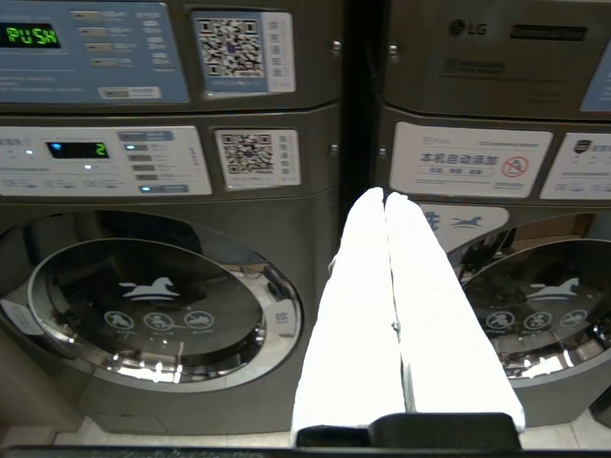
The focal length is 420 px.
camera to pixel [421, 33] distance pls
~42.9 cm
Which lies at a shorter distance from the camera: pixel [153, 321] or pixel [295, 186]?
Pixel [295, 186]
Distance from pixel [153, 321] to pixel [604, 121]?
~79.5 cm
